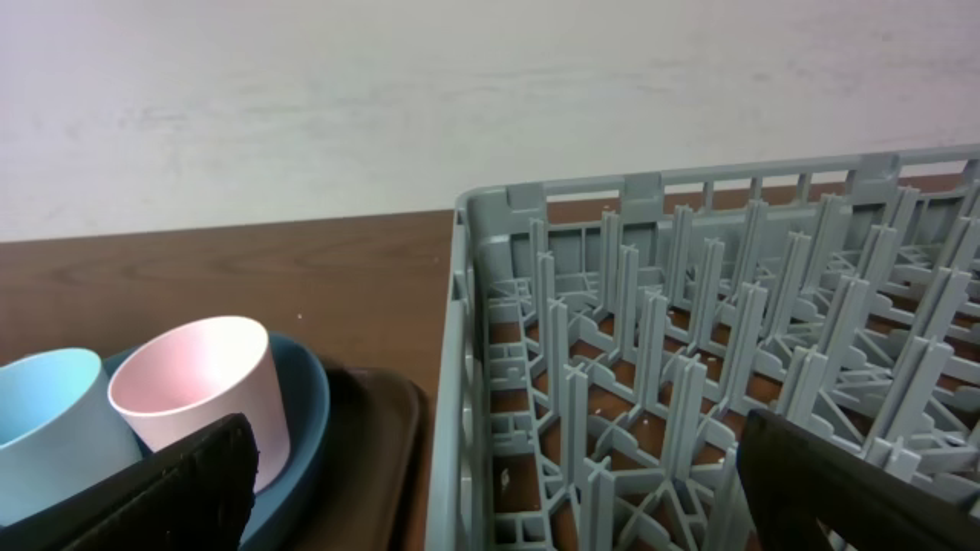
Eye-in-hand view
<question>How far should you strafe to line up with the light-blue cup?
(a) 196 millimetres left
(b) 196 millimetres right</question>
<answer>a</answer>
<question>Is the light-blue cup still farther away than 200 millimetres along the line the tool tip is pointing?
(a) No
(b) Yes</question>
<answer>a</answer>
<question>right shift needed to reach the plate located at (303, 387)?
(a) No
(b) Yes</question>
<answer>a</answer>
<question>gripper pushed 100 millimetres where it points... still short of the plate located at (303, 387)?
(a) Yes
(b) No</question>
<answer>a</answer>
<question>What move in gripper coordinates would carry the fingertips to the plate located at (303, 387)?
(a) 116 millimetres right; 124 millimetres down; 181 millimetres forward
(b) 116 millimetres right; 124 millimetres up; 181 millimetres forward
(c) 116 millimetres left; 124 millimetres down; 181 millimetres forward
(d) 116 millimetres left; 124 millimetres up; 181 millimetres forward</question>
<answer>c</answer>
